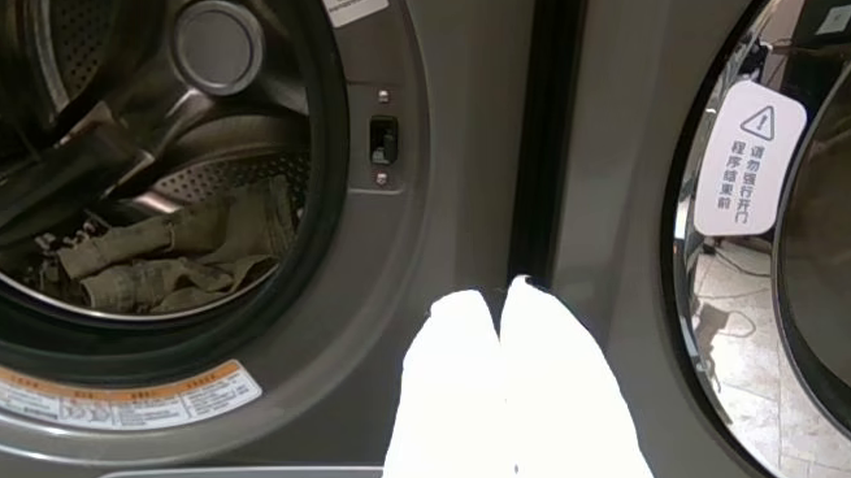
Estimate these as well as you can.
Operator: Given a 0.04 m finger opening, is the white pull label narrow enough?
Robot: nope
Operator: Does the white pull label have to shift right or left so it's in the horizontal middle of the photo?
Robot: left
